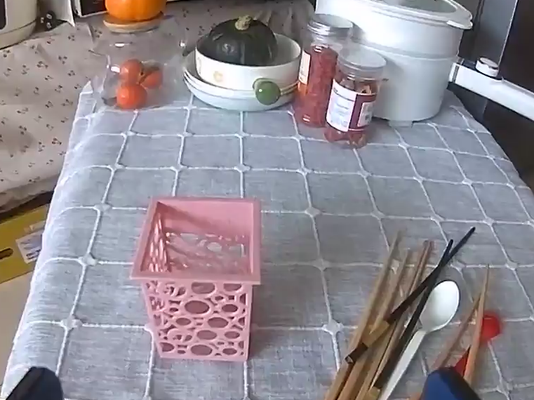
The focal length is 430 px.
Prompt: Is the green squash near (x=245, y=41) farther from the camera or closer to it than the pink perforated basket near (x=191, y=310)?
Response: farther

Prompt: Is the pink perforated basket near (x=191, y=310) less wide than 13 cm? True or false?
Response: true

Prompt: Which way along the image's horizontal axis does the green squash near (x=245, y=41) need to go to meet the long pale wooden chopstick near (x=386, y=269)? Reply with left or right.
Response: right

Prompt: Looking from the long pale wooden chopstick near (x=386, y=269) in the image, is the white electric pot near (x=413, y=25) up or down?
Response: up

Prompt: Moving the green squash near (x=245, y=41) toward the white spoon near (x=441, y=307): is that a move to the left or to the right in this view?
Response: right

